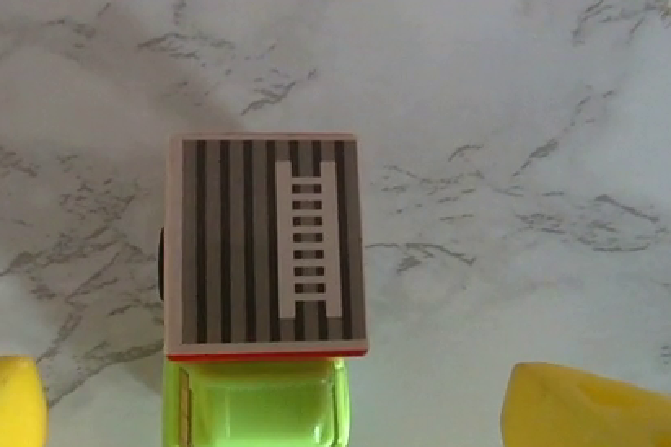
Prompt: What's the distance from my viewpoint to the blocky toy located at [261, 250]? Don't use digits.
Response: eight centimetres

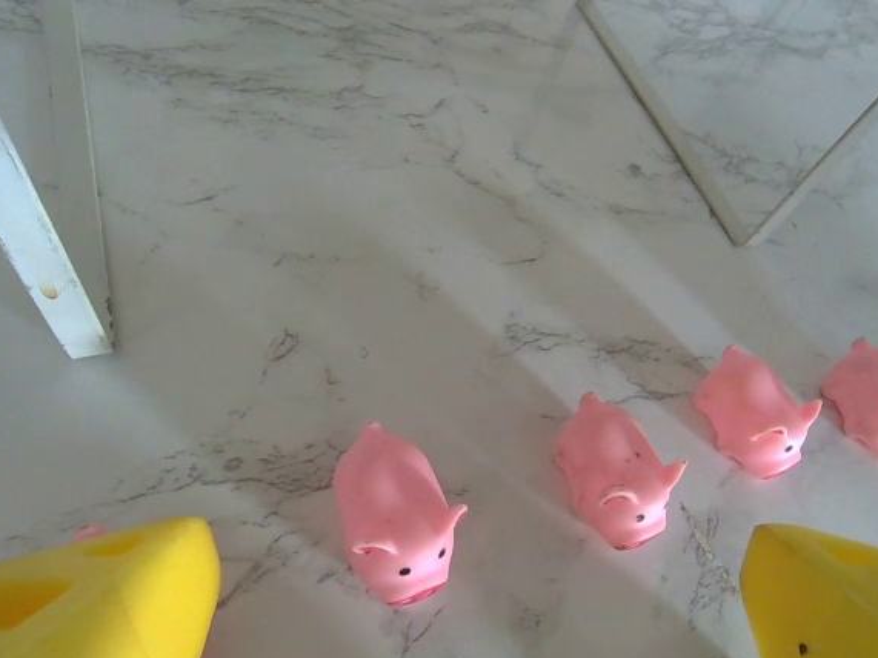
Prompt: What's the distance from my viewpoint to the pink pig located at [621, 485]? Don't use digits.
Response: eighteen centimetres

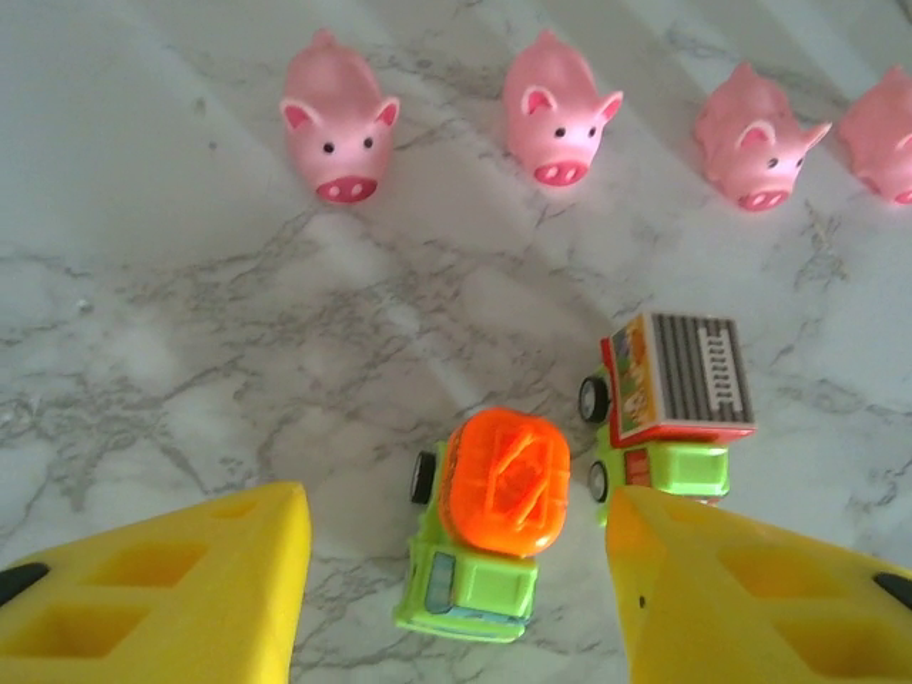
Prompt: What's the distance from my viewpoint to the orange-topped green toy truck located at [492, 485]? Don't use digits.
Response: eleven centimetres

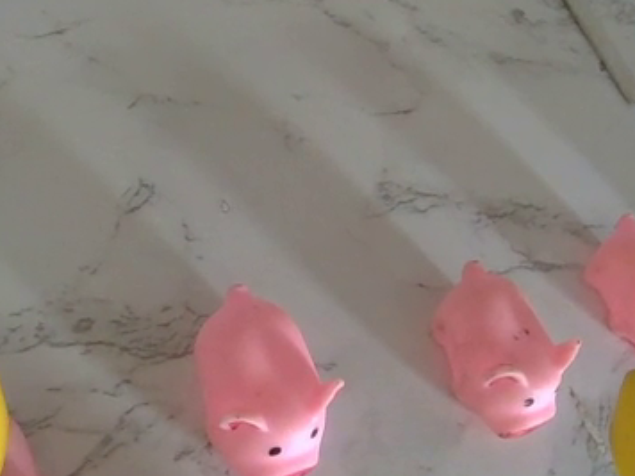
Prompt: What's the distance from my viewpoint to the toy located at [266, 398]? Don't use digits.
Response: seventeen centimetres

